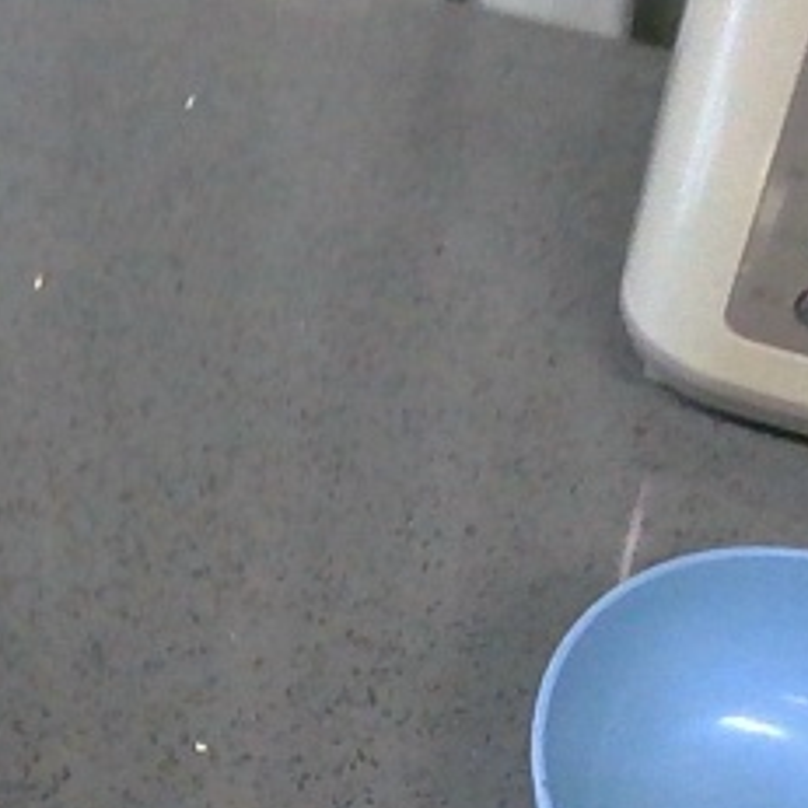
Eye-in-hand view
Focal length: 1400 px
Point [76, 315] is 0.000m above the counter.
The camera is 0.299m above the counter.
